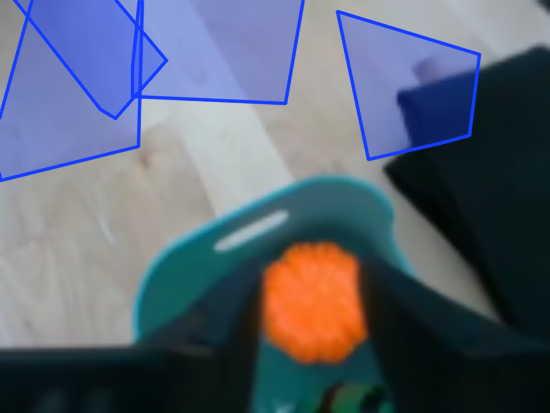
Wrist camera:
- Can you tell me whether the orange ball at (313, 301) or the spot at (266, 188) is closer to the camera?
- Going with the orange ball at (313, 301).
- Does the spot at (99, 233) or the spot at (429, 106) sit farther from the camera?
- I think the spot at (99, 233).
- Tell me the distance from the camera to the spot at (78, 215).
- It's 220 mm away.
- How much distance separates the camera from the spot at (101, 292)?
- Maybe 201 mm.
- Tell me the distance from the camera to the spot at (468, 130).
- Depth: 174 mm.
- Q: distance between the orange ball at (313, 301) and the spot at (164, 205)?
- Straight line: 111 mm.
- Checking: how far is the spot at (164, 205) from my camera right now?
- It's 213 mm away.
